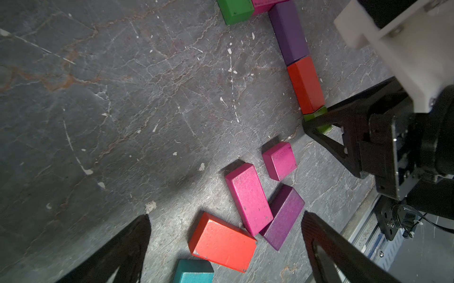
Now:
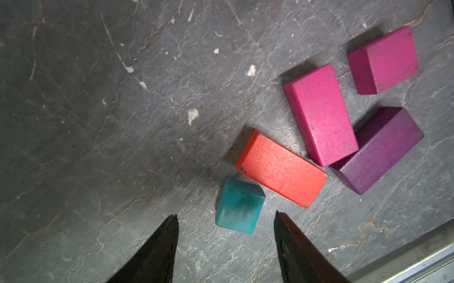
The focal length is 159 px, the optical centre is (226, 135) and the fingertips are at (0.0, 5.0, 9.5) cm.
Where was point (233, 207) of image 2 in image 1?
out of view
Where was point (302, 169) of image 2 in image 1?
[240, 241]
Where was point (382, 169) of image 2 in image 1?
[287, 228]
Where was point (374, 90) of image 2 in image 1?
[277, 179]
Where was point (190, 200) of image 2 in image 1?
out of view
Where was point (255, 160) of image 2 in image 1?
[205, 242]
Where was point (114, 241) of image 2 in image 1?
out of view
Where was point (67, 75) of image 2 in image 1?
[2, 182]
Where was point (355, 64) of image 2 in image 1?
[266, 160]
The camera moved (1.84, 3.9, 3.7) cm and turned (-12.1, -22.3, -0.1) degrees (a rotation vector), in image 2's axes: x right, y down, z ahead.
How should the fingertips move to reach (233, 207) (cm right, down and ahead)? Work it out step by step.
In image 1: out of view, so can't triangulate
Estimated depth ≈ 11.4 cm
Right of the camera ≈ 0.5 cm
Down from the camera ≈ 4.8 cm
Offset = (right, down, depth) − fingertips = (0.5, 4.8, 11.4) − (0.0, 5.0, 9.5) = (0.5, -0.2, 1.9) cm
Between the fingers? no
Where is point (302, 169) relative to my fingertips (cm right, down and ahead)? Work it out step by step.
In image 1: (240, 241)
Lens distortion: small, but non-square pixels can throw off triangulation
Estimated depth ≈ 11.2 cm
Right of the camera = (x − centre x) × depth / focal length = (302 − 226) × 11.2 / 159 = 5.4 cm
Down from the camera = (y − centre y) × depth / focal length = (169 − 135) × 11.2 / 159 = 2.4 cm
Offset = (right, down, depth) − fingertips = (5.4, 2.4, 11.2) − (0.0, 5.0, 9.5) = (5.4, -2.6, 1.7) cm
Between the fingers? no
